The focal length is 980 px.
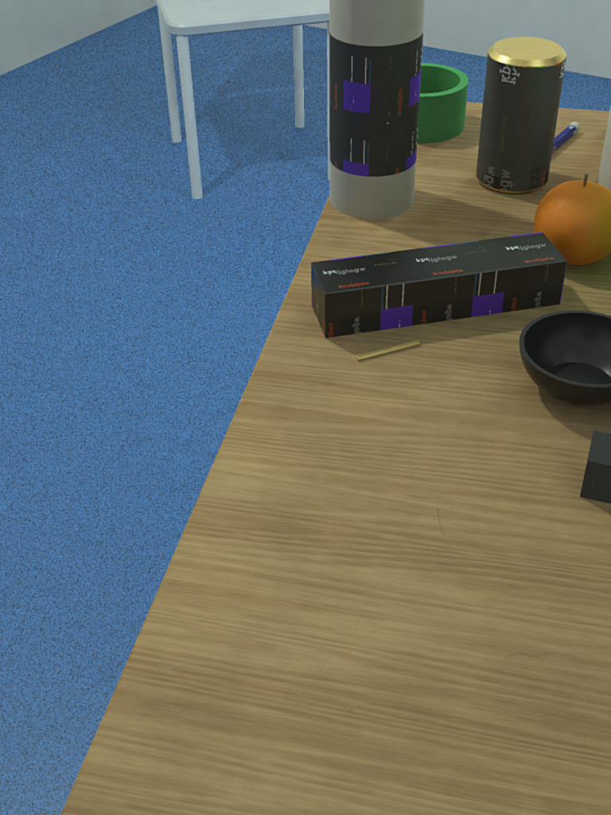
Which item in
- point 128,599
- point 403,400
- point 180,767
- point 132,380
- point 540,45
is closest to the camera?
point 180,767

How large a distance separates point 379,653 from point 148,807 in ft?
0.445

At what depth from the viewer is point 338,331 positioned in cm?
71.9

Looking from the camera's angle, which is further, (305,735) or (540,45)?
(540,45)

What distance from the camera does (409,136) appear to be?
0.828 meters

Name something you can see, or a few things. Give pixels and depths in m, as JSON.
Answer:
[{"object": "box", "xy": [436, 283], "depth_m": 0.712}]

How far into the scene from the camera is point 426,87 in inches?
40.58

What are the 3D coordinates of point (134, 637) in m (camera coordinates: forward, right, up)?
(1.515, -0.264, -0.354)

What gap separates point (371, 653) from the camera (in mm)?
502

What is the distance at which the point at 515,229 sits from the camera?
0.842 m

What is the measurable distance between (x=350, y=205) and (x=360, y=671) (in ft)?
1.572

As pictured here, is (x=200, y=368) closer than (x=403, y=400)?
No

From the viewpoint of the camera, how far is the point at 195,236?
2493mm

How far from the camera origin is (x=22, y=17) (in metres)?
3.413

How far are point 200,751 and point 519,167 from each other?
0.605m

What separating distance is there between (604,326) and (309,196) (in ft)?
6.711

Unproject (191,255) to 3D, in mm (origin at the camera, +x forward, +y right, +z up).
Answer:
(2419, -280, 372)

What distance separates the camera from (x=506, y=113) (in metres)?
0.846
